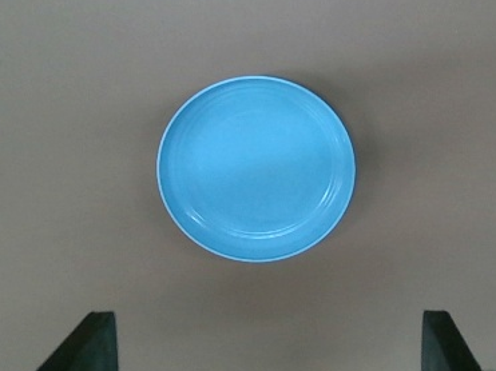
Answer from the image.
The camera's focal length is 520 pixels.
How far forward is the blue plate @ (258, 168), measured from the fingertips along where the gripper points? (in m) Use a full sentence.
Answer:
Along where the gripper points, the separation between its tips and the blue plate @ (258, 168) is 0.373m.
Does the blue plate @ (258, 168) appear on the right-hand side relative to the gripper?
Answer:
no
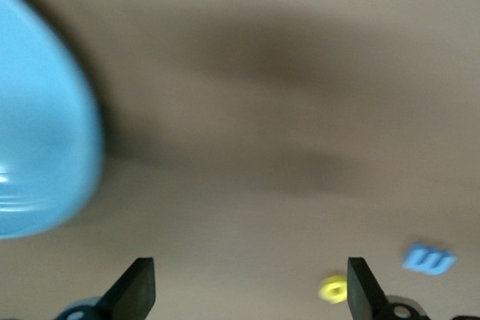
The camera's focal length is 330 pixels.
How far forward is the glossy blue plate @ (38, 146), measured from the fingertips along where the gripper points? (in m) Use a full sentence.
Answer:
Along where the gripper points, the separation between its tips and the glossy blue plate @ (38, 146) is 0.063m.
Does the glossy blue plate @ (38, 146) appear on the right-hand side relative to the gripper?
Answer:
no
